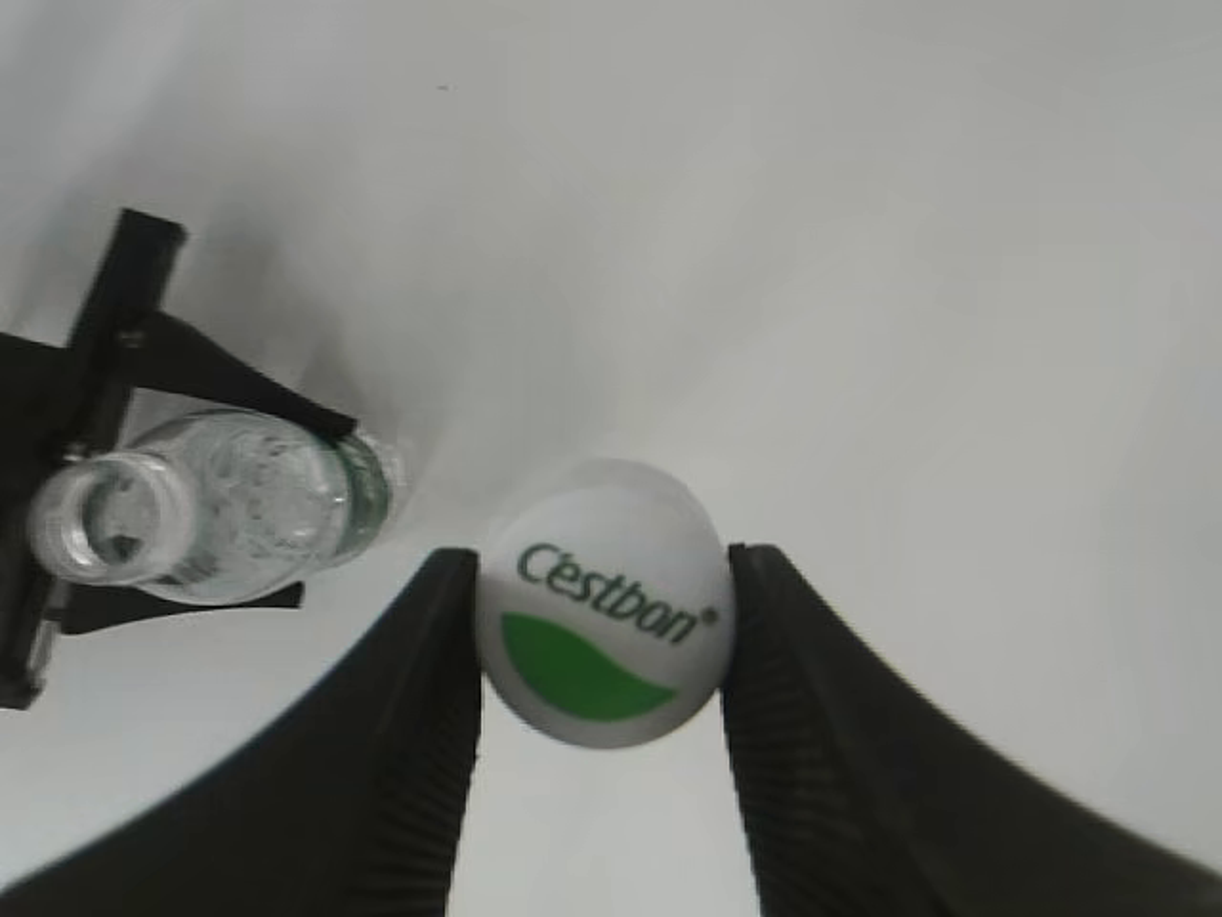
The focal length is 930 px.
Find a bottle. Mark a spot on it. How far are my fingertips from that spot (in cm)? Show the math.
Where the fingertips would meet: pixel (606, 620), depth: about 12.1 cm
Bottle: pixel (226, 505), depth: about 25.6 cm
Forward = object depth - fingertip depth = 25.6 - 12.1 = 13.5 cm
Right of the fingertips: about -10.5 cm
Down from the fingertips: about -0.3 cm
Distance = sqrt(forward^2 + right^2 + down^2) = sqrt(13.5^2 + (-10.5)^2 + (-0.3)^2) = 17.1 cm
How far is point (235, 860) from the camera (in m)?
0.06
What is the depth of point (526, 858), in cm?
37.9
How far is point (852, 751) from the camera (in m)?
0.07
